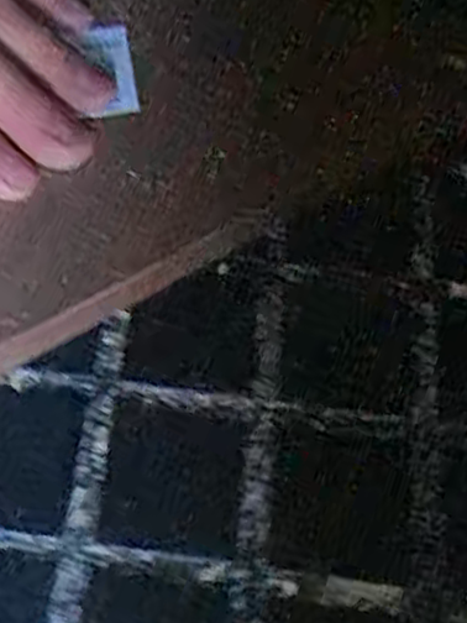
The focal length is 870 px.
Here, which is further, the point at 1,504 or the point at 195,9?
the point at 195,9

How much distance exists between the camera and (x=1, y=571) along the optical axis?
0.836 feet

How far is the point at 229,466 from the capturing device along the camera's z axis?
0.272 meters

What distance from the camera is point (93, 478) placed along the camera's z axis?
26.7cm

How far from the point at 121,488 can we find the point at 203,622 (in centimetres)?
4.3

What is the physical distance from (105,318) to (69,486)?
5.5 centimetres

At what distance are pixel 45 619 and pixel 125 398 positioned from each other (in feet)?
0.221

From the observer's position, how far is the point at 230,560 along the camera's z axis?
26.1cm

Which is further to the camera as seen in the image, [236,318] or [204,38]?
[204,38]

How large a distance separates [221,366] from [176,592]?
0.086 meters

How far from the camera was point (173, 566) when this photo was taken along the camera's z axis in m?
0.259

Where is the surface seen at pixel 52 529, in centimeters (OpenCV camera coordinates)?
(-5.3, 6.4, 26.1)

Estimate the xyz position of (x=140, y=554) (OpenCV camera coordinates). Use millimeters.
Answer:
(-27, 70, 259)

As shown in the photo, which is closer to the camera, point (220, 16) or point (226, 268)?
point (226, 268)

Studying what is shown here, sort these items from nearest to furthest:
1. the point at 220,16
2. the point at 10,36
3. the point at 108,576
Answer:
the point at 108,576 < the point at 10,36 < the point at 220,16

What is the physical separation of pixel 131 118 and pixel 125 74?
2.0cm

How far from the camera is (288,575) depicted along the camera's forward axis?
26.1cm

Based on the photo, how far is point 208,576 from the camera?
25.9cm

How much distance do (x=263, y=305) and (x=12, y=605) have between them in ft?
0.401

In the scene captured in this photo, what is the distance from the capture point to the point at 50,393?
10.91 inches

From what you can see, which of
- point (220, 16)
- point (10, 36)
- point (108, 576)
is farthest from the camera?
point (220, 16)

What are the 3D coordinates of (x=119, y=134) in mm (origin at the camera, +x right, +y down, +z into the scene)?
(-39, -60, 291)

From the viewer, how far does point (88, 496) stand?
0.265 m
